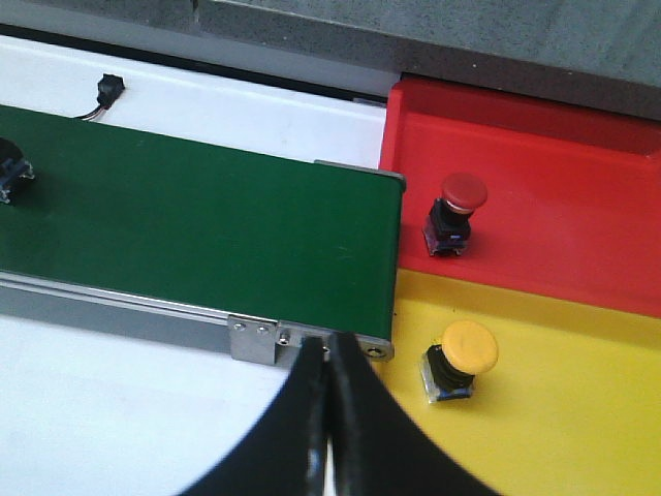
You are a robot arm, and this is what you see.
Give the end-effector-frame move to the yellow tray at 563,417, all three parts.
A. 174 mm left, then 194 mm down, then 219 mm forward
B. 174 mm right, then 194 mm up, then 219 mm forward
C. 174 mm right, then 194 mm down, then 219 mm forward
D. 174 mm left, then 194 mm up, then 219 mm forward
C. 174 mm right, then 194 mm down, then 219 mm forward
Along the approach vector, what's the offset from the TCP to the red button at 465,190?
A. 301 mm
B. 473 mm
A. 301 mm
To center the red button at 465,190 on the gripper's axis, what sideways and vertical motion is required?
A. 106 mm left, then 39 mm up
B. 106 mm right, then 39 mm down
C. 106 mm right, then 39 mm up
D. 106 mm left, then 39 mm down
B. 106 mm right, then 39 mm down
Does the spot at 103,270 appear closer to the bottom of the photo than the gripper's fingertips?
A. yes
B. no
B. no
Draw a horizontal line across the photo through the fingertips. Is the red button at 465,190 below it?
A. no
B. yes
A. no
